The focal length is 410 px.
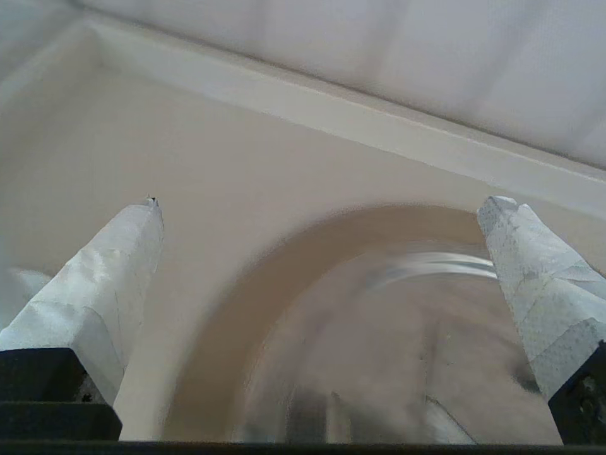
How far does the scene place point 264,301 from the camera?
0.205m

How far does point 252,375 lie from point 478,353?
12.2cm

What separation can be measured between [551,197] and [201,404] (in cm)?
29.6

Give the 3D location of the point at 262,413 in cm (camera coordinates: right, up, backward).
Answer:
(-1.7, -7.8, -17.1)

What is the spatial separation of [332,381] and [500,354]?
9.7 cm

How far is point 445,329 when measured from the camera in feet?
0.735

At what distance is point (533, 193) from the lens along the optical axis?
0.323m

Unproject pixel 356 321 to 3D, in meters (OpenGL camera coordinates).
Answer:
(0.027, -0.049, -0.213)

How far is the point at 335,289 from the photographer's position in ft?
0.717

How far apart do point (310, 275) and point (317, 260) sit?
0.47 inches

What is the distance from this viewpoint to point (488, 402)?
20.5cm

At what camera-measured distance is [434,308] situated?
0.757ft

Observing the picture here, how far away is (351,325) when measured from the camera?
21.1cm

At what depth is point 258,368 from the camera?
0.597 ft

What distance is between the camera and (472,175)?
1.051 feet

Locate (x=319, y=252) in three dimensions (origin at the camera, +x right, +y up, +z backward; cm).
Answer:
(0.9, -1.4, -23.3)

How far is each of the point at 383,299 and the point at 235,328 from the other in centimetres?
8.3
